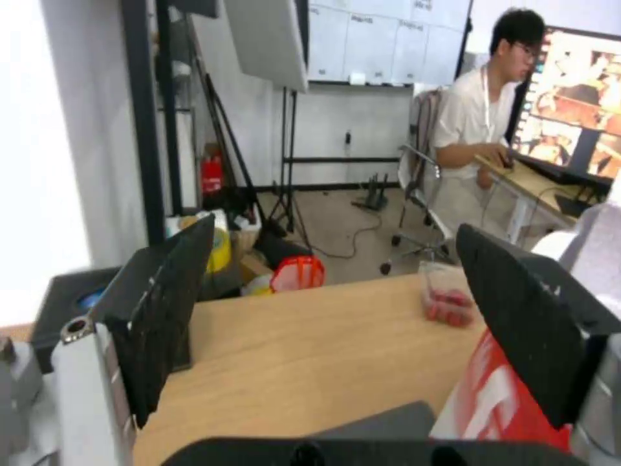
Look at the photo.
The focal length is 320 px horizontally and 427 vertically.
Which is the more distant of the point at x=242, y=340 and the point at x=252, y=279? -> The point at x=252, y=279
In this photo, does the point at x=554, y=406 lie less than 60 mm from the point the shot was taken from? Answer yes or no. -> No
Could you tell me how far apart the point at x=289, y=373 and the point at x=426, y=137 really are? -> 1836 mm
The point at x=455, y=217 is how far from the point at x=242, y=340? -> 1658 mm
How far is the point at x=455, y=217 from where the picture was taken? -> 1883 mm
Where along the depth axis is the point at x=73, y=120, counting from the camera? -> 487 mm
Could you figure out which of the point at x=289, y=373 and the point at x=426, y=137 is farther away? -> The point at x=426, y=137
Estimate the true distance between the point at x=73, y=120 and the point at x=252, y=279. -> 1378 mm
